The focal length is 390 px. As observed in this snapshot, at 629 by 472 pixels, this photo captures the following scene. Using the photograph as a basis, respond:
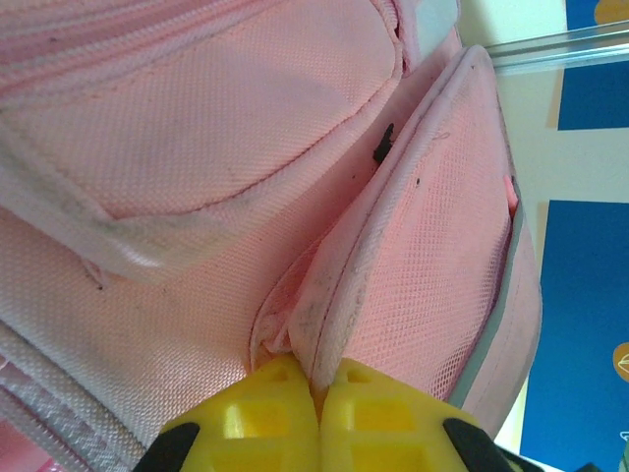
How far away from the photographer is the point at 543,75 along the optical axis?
616mm

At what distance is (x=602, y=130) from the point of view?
57.3 centimetres

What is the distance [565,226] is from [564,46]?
0.274m

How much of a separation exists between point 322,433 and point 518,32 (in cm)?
68.9

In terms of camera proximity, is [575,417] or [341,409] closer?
[341,409]

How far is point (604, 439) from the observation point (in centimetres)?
56.9

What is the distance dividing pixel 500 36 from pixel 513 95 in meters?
0.098

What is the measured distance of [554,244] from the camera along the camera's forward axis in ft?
1.990

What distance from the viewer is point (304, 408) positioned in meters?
0.068

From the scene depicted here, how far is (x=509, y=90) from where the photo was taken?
64.3 centimetres

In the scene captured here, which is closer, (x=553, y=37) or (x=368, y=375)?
(x=368, y=375)

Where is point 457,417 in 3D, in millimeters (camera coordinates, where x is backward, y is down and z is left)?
(-64, 30, -24)

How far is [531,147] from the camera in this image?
625 millimetres

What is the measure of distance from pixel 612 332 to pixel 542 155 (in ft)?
0.940

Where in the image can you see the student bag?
[197, 147]

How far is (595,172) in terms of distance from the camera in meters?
0.578

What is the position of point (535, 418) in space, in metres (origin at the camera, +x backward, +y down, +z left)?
(-0.618, 0.296, -0.356)
